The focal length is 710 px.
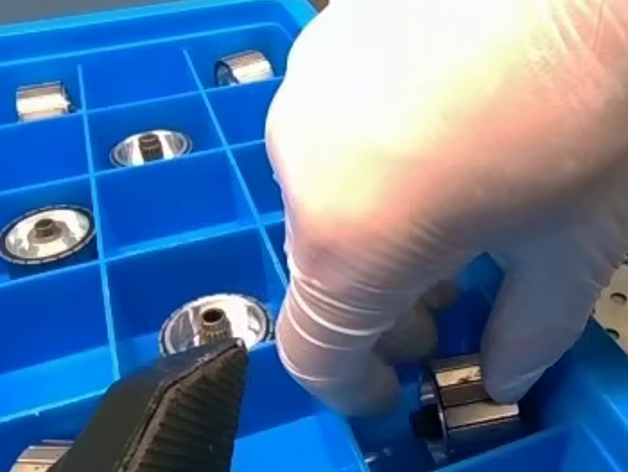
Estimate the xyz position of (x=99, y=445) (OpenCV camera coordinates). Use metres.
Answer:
(-0.021, 0.021, 0.074)

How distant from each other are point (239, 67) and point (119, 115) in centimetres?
6.1

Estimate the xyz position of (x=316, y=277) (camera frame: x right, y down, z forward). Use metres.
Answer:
(0.001, 0.008, 0.136)

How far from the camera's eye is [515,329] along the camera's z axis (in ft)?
0.486

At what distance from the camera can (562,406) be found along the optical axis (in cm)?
16.9

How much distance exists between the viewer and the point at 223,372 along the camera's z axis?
9.6cm

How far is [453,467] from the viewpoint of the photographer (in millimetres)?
164

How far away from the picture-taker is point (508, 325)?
0.489 feet

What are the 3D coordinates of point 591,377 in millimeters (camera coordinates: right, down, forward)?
(66, 34, 159)

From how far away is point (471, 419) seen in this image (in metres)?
0.172

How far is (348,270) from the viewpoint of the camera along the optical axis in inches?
5.04

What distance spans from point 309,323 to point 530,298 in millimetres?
46

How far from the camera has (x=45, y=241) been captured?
24.8cm

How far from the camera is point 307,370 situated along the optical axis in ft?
0.512
